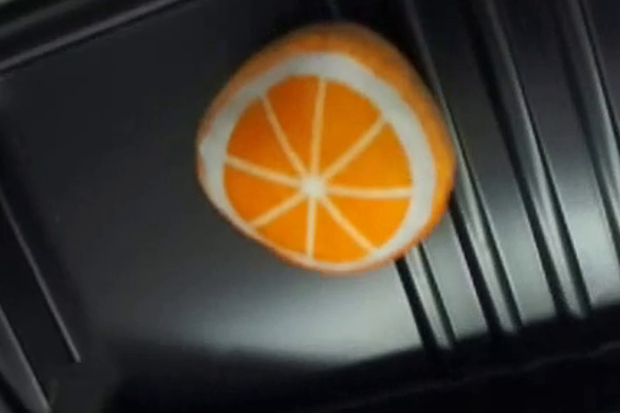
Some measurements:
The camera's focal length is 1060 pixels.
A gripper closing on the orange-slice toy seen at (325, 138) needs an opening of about 5.5cm.
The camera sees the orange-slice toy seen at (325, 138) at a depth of 22.8cm.
